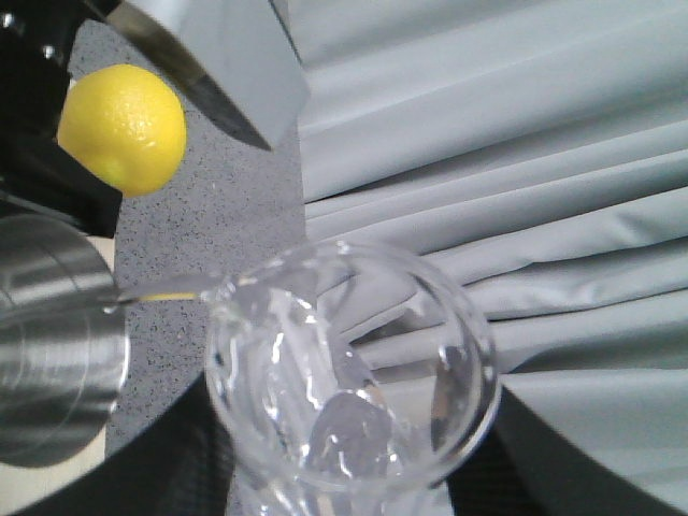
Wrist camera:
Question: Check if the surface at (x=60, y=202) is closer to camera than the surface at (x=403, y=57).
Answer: yes

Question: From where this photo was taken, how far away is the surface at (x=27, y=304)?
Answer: 10.0 cm

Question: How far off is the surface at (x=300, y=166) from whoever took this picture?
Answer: 67.5 cm

